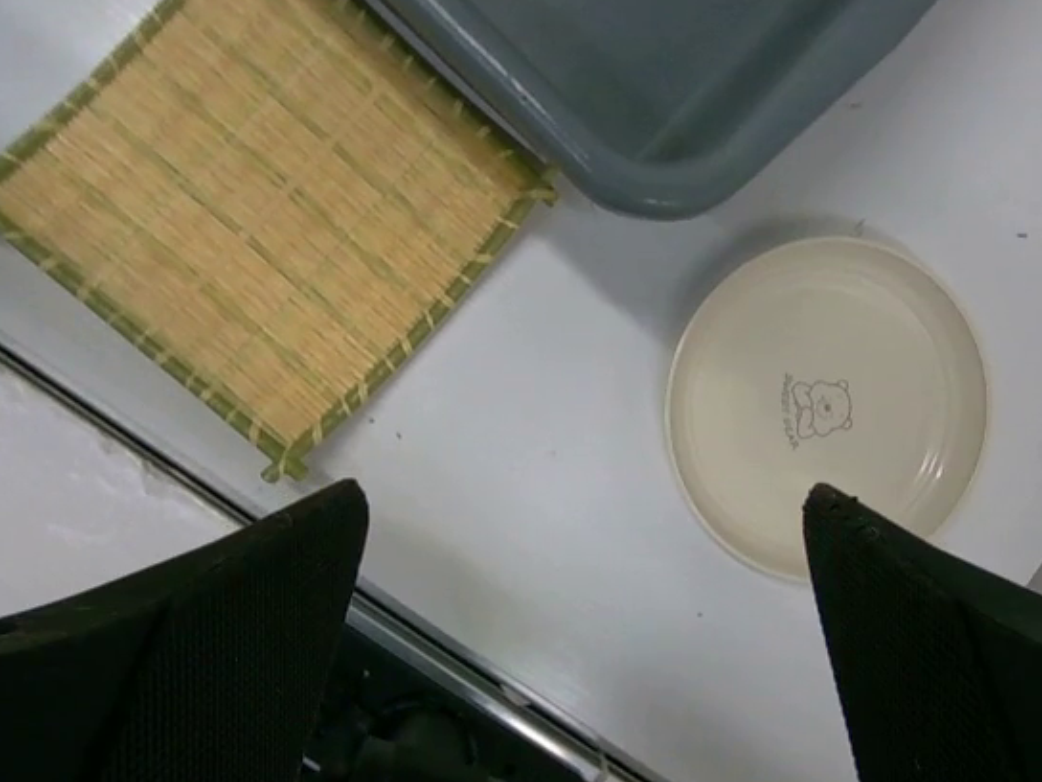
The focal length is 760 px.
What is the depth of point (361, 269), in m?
0.408
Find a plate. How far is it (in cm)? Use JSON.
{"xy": [828, 365], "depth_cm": 45.1}
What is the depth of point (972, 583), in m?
0.093
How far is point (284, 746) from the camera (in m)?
0.111
